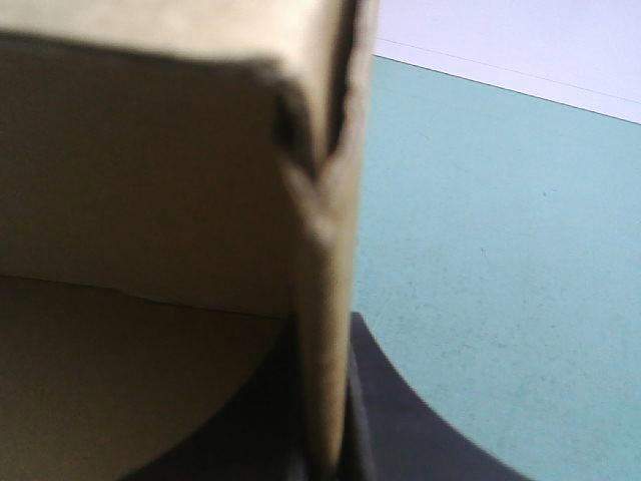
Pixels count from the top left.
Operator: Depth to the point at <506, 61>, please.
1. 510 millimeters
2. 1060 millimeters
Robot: 1
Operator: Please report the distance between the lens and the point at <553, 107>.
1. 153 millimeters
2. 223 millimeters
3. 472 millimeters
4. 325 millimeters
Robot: 3
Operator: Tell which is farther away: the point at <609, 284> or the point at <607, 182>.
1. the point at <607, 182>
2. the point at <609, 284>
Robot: 1
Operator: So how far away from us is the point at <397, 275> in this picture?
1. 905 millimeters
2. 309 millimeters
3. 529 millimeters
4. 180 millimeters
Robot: 2
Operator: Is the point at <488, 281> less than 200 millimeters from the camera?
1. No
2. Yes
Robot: 1
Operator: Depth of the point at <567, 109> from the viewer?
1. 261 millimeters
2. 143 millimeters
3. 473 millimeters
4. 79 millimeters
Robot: 3
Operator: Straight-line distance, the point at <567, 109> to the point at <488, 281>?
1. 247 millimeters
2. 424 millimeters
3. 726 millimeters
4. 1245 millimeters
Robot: 1
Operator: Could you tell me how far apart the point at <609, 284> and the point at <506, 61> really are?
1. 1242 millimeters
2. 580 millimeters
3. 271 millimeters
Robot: 3
